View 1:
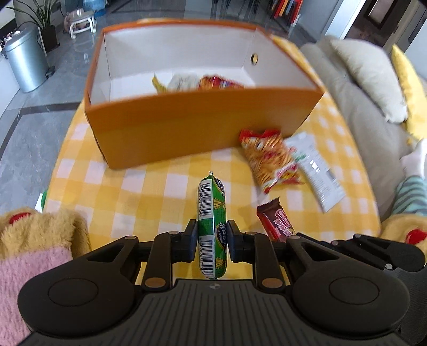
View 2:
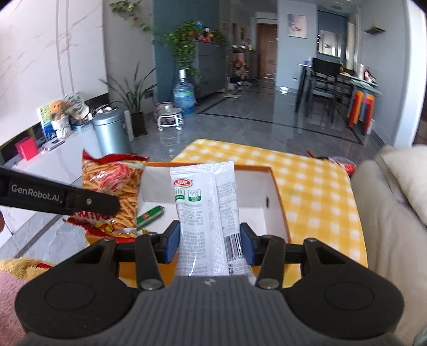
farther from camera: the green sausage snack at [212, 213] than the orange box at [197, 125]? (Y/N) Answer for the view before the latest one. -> N
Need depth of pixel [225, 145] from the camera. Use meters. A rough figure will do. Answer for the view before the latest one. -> I'd say 0.27 metres.
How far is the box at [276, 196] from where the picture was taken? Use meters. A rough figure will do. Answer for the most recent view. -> The depth is 0.33 metres.
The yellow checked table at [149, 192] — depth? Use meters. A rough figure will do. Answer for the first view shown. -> The yellow checked table at [149, 192] sits about 0.24 metres away.
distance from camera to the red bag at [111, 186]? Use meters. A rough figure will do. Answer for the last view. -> 0.17 metres.
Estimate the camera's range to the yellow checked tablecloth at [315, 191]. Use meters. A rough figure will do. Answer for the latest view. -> It's 0.50 metres away.
